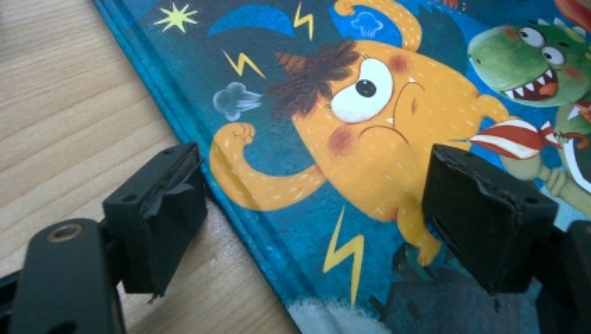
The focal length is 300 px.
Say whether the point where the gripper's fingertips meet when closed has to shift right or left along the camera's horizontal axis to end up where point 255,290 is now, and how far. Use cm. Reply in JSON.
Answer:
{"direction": "left", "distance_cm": 2.3}

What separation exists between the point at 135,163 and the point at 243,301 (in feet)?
0.196

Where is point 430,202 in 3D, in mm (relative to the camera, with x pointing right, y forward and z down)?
(42, 92, 11)

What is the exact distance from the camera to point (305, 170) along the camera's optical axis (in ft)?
0.339

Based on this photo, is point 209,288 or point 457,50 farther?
point 457,50

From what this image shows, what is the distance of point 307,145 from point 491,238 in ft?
0.199

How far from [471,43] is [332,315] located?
0.437 feet

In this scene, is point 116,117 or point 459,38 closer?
point 116,117

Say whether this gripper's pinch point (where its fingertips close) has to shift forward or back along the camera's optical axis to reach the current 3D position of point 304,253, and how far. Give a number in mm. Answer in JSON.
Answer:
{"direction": "back", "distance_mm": 20}

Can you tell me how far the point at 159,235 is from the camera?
68mm

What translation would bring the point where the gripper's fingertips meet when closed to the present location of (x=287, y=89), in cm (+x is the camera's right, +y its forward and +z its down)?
(-1.3, 0.3, -3.6)

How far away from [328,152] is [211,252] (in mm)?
52

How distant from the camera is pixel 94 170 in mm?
102

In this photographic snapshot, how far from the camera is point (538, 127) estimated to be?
4.88 inches

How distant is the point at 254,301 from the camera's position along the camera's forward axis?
0.304 ft

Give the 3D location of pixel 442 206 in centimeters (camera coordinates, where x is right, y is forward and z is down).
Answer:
(4.3, 8.6, 1.2)

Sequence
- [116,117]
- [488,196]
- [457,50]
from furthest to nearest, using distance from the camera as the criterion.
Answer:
[457,50] > [116,117] > [488,196]

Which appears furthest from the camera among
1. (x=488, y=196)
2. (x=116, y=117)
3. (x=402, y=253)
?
(x=116, y=117)

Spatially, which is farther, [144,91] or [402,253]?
[144,91]

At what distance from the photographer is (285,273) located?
9.0 centimetres

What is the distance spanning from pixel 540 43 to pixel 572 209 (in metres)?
0.085

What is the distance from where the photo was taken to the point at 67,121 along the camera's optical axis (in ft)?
0.354

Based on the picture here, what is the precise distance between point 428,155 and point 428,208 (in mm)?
22

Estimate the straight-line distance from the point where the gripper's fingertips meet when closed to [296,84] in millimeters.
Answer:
40

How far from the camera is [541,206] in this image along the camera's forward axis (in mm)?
62

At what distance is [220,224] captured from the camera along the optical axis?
0.101m

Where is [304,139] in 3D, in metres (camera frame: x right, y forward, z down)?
(0.004, 0.108, -0.009)
